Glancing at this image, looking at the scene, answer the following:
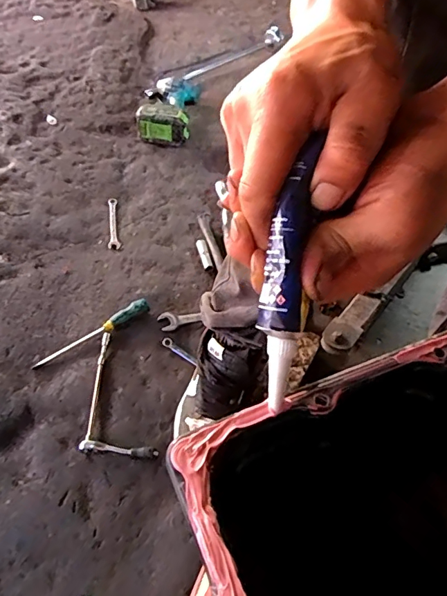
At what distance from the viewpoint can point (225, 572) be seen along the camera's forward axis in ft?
0.623

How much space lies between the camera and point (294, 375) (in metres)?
0.848

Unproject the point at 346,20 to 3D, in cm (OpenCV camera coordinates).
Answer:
(6.1, -13.7, 23.3)

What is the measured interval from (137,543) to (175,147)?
3.259 feet

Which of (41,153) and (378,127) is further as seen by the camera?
(41,153)

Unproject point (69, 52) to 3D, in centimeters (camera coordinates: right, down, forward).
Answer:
(-51.4, -81.9, 157.3)

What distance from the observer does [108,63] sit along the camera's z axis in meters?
1.553

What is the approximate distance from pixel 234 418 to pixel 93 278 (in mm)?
832

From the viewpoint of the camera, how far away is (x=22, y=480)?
0.754 m

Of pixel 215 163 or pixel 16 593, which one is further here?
pixel 215 163

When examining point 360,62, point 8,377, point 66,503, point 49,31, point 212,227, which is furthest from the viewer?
point 49,31

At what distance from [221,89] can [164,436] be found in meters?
1.214

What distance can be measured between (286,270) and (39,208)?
1028mm

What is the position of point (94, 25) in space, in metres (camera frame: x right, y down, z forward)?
(-0.473, -1.001, 1.727)

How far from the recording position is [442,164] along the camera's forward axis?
21.3 centimetres

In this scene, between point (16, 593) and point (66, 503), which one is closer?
point (16, 593)

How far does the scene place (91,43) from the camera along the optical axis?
1.619 m

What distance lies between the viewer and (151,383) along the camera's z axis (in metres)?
0.868

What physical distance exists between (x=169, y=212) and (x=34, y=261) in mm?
339

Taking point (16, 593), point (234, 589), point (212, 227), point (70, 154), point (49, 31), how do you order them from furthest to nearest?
1. point (49, 31)
2. point (70, 154)
3. point (212, 227)
4. point (16, 593)
5. point (234, 589)

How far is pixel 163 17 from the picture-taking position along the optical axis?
1.858 m

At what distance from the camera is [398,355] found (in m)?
0.269

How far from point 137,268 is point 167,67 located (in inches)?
37.54
